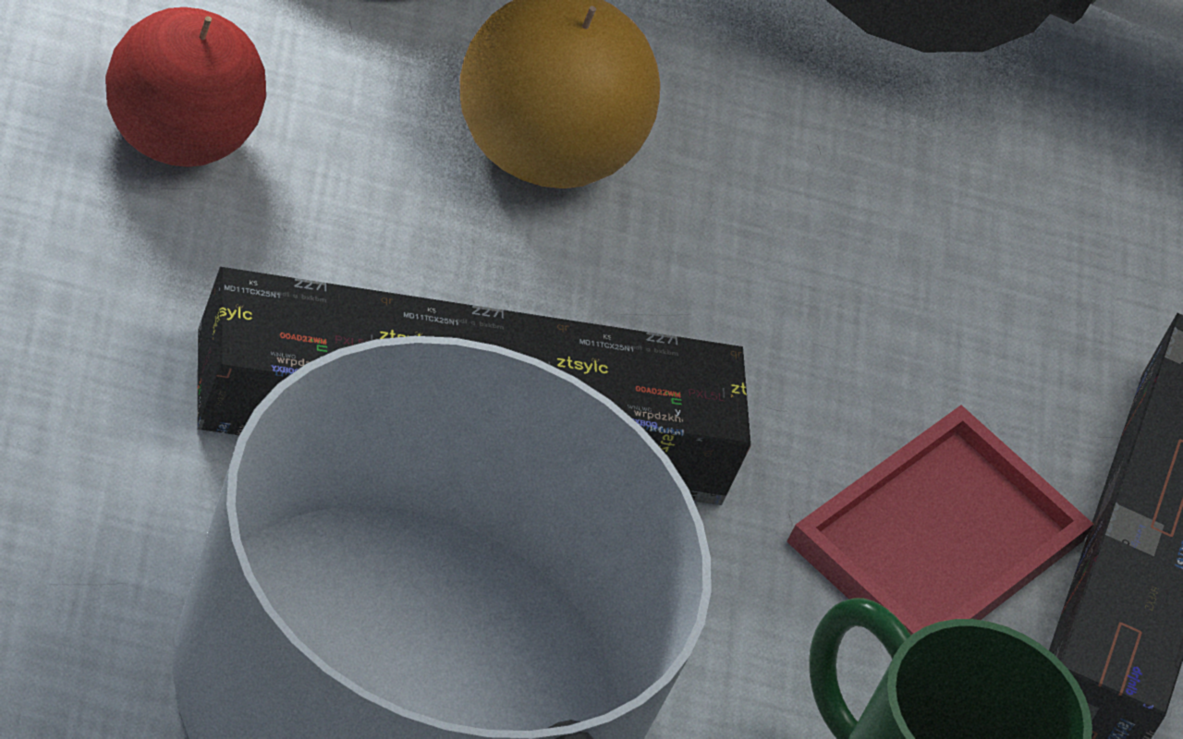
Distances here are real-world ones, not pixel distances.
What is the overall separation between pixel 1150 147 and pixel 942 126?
3.57 inches

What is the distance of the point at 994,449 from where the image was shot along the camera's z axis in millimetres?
1947

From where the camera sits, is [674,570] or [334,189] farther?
[334,189]

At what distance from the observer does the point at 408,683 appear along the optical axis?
5.926 ft

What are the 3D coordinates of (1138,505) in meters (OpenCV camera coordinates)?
(0.203, 0.051, 1.910)

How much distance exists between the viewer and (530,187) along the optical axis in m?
1.980

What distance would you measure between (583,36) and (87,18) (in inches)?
7.62

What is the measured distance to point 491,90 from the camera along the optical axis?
1.940m

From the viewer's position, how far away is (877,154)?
80.52 inches

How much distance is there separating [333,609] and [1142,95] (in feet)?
1.560

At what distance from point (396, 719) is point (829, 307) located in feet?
1.205

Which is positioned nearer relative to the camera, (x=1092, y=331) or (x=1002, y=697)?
(x=1002, y=697)

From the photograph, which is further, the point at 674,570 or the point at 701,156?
the point at 701,156

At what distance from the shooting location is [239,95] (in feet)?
6.247

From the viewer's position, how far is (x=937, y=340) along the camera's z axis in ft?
6.529

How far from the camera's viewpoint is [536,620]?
1840 millimetres

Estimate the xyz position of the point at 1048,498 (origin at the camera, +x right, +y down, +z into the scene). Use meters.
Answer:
(0.173, 0.049, 1.939)
